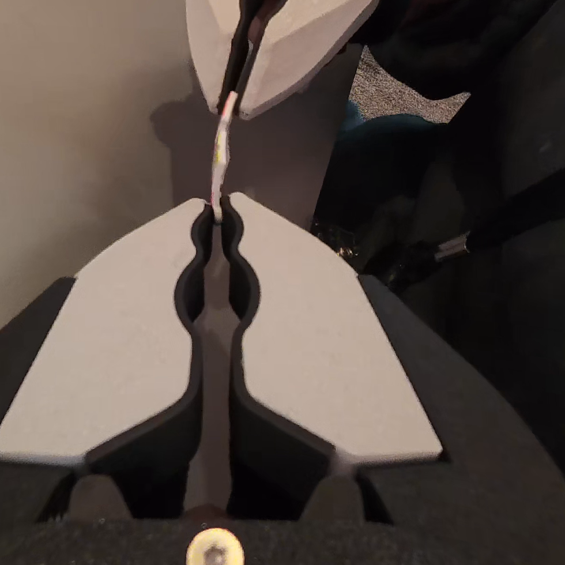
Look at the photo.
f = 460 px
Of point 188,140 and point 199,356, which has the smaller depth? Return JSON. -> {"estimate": "point 199,356"}
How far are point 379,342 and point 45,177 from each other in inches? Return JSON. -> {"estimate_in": 6.1}
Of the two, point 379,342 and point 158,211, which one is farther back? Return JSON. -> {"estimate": "point 158,211"}
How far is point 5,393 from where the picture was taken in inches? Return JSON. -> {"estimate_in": 2.7}
